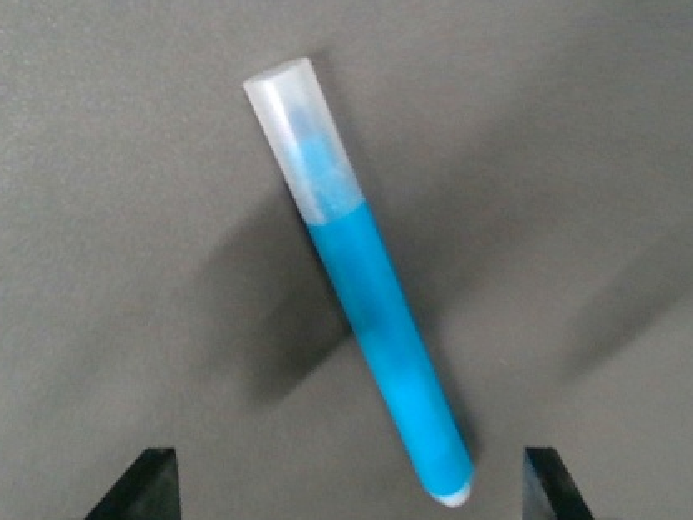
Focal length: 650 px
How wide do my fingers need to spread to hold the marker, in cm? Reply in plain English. It measures about 1.6cm.
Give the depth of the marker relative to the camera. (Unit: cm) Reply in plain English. The depth is 15.7cm.
